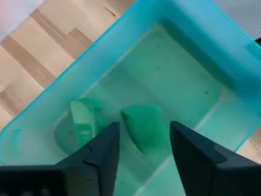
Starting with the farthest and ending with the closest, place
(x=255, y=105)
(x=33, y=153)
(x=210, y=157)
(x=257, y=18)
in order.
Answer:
1. (x=257, y=18)
2. (x=33, y=153)
3. (x=255, y=105)
4. (x=210, y=157)

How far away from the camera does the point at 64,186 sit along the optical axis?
38mm

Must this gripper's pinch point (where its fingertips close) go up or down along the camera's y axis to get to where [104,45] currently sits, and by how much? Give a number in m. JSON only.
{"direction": "up", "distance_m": 0.060}

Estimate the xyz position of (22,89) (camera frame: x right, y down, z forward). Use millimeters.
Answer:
(-114, -8, 184)

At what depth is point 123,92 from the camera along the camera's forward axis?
187 millimetres

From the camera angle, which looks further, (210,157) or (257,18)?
(257,18)

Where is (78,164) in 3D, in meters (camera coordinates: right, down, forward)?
(-0.017, 0.022, 0.059)

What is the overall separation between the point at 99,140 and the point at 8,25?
6.95 inches

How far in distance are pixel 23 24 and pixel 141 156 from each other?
0.624 feet

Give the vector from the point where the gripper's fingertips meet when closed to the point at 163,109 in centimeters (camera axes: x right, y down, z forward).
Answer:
(2.5, -0.7, 7.9)

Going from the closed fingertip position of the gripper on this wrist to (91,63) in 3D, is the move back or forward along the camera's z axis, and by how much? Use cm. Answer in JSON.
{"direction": "forward", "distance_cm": 3.7}

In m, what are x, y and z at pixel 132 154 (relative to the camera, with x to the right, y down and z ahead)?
(0.002, 0.060, 0.185)

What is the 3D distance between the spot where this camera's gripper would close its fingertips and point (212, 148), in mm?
45

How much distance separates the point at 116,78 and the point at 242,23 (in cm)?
16.0

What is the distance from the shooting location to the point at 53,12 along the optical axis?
0.192 metres

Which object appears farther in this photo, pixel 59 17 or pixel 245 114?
pixel 59 17

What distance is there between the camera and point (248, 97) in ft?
0.540

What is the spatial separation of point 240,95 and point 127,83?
115 millimetres

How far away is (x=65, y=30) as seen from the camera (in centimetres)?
19.1

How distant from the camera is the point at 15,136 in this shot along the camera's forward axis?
0.424 ft

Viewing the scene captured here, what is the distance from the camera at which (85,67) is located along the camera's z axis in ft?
0.463

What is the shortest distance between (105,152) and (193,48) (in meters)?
0.156

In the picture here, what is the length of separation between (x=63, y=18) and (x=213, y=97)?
185mm

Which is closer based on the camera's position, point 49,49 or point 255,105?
point 255,105

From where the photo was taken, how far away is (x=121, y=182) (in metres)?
0.183

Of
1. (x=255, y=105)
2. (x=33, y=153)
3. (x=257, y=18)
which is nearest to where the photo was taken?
(x=255, y=105)

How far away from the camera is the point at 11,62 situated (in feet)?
0.609
